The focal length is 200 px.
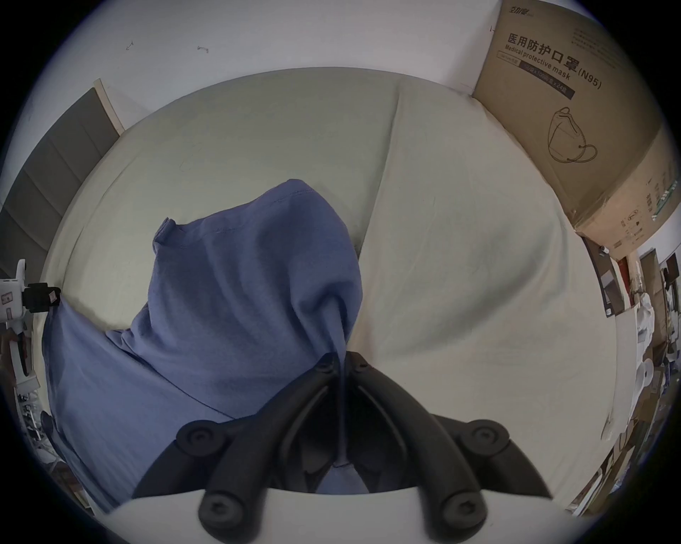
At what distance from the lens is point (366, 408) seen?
69 millimetres

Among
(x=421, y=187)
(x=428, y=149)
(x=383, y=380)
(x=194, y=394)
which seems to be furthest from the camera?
(x=428, y=149)

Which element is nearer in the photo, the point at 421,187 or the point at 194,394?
the point at 194,394

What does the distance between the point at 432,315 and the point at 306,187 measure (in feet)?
0.43

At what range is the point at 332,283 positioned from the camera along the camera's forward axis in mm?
127

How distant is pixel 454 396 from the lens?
0.334 ft

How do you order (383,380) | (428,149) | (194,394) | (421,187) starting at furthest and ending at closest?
(428,149)
(421,187)
(194,394)
(383,380)

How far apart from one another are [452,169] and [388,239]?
13.9cm

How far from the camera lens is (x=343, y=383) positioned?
0.281 ft

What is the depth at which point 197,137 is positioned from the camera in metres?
0.21

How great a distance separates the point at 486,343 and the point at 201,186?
29.3 cm

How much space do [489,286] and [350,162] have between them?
16.7 cm

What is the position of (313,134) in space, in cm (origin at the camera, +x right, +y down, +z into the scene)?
(-3.2, -16.2, 20.0)

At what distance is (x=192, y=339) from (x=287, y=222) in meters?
0.11

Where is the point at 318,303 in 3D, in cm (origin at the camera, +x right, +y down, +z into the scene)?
(-1.4, 2.0, 12.7)

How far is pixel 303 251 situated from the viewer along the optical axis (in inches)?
5.45

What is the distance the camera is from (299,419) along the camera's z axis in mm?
56

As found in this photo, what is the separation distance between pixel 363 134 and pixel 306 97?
16.9 centimetres

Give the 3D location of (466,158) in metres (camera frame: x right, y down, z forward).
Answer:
(0.164, -0.148, 0.202)

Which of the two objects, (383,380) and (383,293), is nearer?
(383,380)

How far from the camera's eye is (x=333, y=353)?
10.5 centimetres

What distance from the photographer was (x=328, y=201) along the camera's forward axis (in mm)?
156

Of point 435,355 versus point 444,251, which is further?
point 444,251
